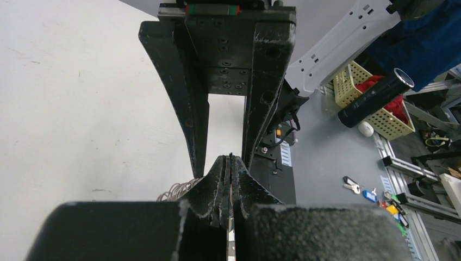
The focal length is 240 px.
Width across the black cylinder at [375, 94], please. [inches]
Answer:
about 2.7 inches
